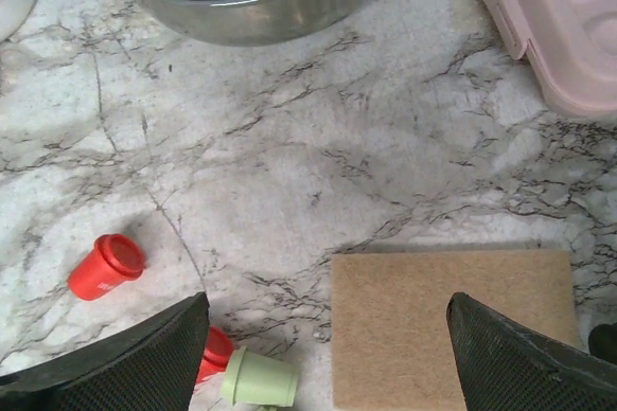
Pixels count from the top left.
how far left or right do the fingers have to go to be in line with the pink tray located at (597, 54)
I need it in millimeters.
149 mm to the right or so.

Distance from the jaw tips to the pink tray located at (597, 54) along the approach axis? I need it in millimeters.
Around 148 mm forward.

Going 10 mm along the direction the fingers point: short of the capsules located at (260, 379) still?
yes

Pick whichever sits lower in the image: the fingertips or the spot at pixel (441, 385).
The spot at pixel (441, 385) is lower in the image.

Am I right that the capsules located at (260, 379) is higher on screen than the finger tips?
No.

